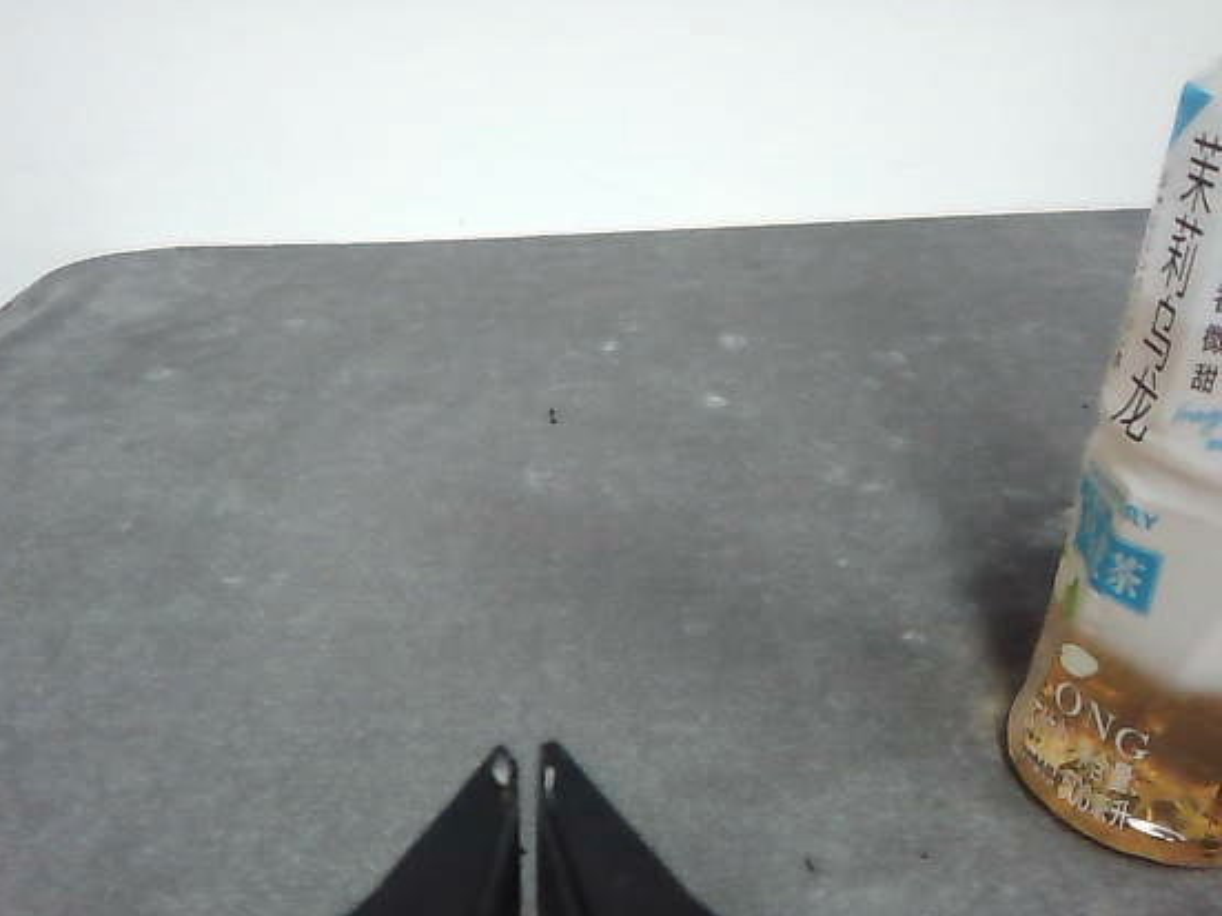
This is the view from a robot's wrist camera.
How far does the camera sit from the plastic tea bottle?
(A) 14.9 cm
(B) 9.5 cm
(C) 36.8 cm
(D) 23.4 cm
(D)
